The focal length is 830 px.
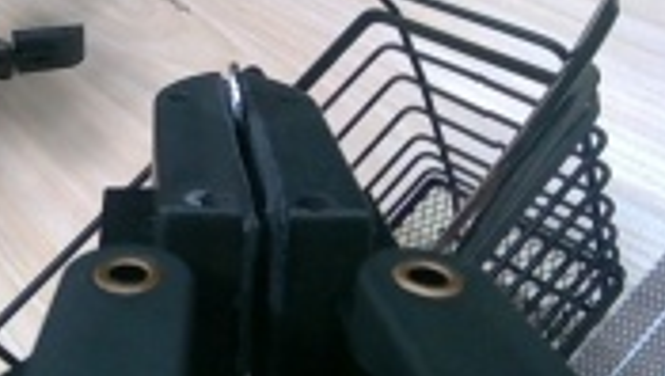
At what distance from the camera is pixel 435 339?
0.07 metres

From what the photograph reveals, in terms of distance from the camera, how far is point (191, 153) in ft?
0.29

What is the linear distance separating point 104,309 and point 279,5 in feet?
1.40

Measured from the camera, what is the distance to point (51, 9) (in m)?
0.54

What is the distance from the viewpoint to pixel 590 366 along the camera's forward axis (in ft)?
1.08

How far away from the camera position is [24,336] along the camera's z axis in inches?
15.63

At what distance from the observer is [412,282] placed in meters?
0.08

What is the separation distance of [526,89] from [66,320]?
1.177 feet

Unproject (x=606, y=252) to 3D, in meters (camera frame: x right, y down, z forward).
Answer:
(0.086, 0.020, 0.300)

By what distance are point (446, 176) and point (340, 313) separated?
0.27 metres

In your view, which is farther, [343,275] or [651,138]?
[651,138]

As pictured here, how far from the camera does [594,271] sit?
0.31 metres

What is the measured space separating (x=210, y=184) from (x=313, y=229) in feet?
0.04

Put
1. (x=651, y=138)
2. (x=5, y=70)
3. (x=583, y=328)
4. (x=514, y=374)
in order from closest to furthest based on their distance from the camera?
(x=514, y=374) → (x=583, y=328) → (x=651, y=138) → (x=5, y=70)

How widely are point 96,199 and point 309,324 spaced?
0.37 metres

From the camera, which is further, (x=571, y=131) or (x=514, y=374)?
(x=571, y=131)

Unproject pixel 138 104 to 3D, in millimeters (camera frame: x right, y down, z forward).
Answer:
(-111, -47, 465)

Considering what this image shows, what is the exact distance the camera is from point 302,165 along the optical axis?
88 millimetres

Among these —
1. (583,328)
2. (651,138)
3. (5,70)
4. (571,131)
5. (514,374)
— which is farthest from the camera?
(5,70)

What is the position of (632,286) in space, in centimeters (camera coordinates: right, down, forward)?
(10.6, 3.4, 34.2)

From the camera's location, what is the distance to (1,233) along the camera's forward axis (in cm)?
43.7

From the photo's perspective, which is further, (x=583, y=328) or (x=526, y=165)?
(x=583, y=328)

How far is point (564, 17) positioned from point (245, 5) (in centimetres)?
17.4
